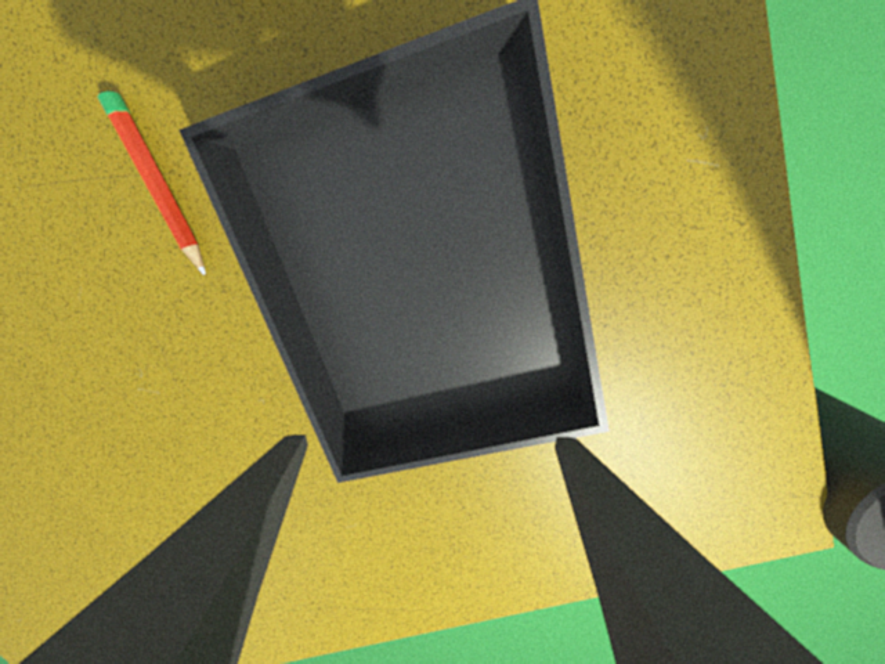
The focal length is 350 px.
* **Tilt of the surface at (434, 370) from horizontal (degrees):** 0°
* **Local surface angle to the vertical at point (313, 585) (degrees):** 90°
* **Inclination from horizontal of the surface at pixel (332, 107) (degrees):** 88°
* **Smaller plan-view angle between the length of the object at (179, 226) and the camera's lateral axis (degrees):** 71°
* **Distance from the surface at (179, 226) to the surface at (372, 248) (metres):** 0.12 m
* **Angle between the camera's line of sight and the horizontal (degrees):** 71°
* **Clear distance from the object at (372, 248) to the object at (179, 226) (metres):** 0.04 m
